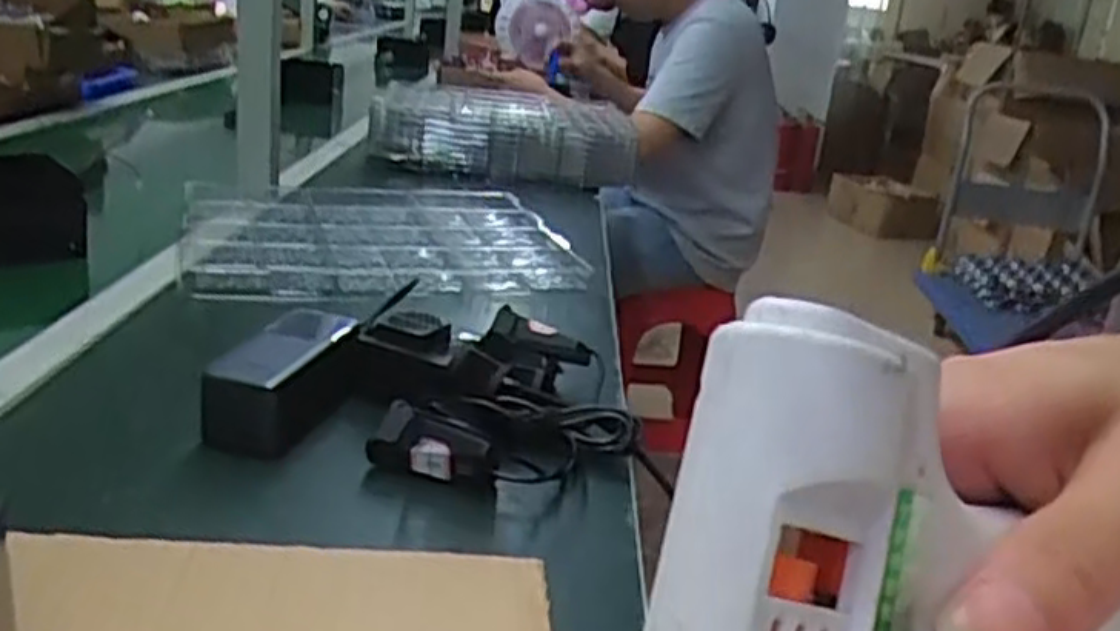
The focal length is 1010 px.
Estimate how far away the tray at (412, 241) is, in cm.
108.4
